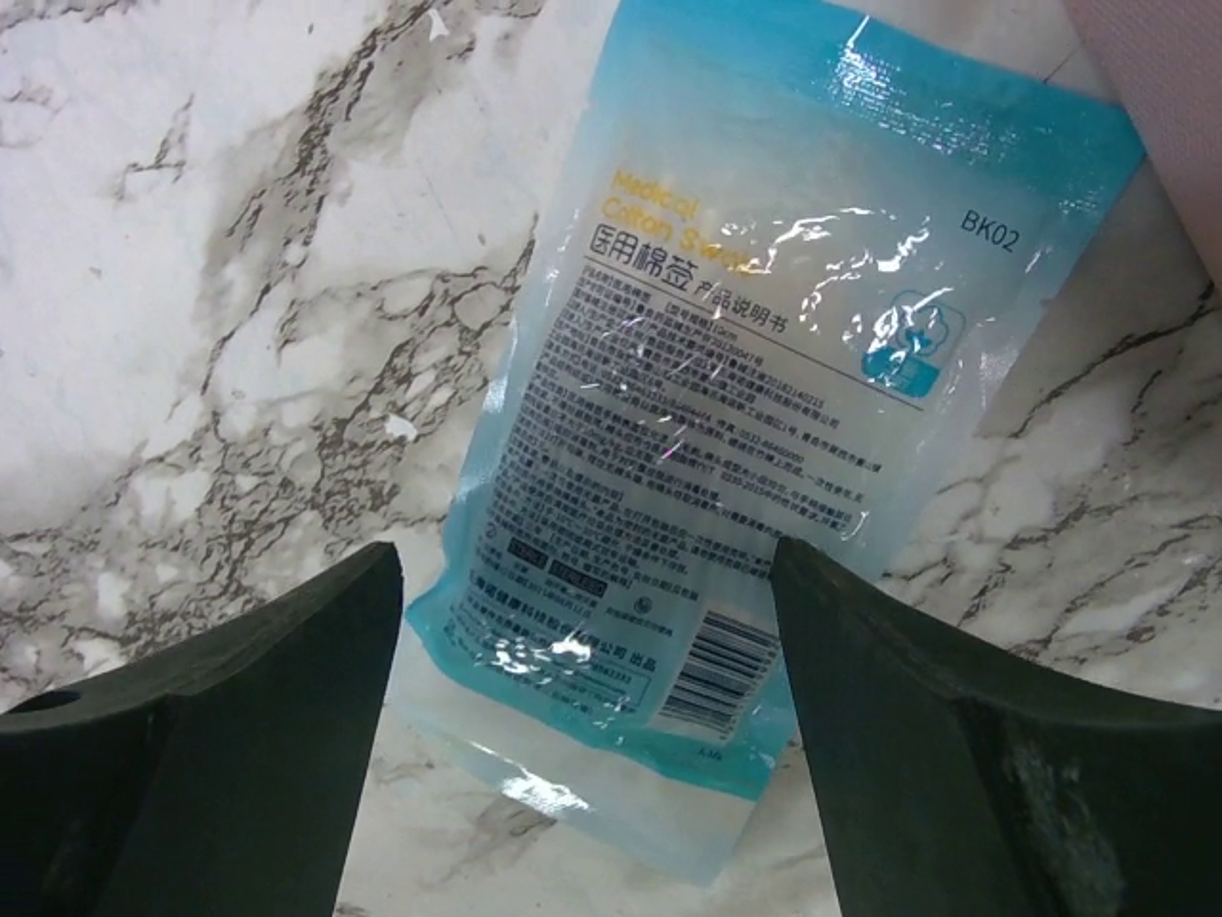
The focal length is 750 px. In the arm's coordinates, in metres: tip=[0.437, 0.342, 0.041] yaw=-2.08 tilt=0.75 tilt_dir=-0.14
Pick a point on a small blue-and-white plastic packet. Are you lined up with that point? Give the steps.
Small blue-and-white plastic packet: at (821, 218)
Where the gripper would land if lowered straight down: (594, 553)
Gap right in the image: about 0.042 m
Gap up in the image: about 0.066 m
Image right, in the arm's axes = (cos(yaw), sin(yaw)) = (cos(-2.08), sin(-2.08)) = (-0.487, -0.873)
Image up, in the arm's axes = (-sin(yaw), cos(yaw)) = (0.873, -0.487)
Move = gap right * image right + gap up * image up = 0.042 * (-0.487, -0.873) + 0.066 * (0.873, -0.487) = (0.037, -0.069) m
New position = tip + move = (0.437, 0.342) + (0.037, -0.069) = (0.474, 0.273) m
Distance to move = sqrt(0.037^2 + (-0.069)^2) = 0.078 m
Lined up (within 0.02 m)? 0.078 >= 0.02, so no
